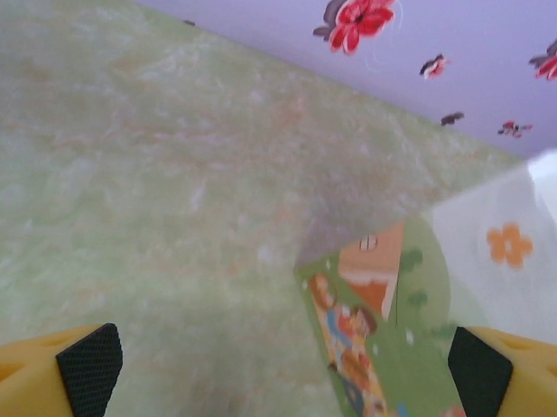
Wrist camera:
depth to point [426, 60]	53.5 cm.
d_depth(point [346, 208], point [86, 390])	40.6 cm.
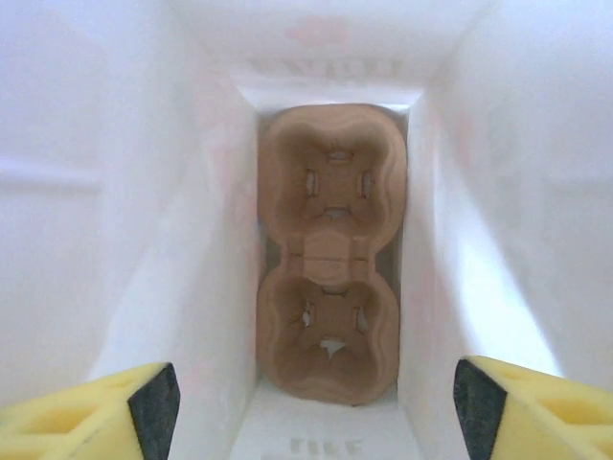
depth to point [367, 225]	27.9 cm.
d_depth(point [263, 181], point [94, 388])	19.5 cm.
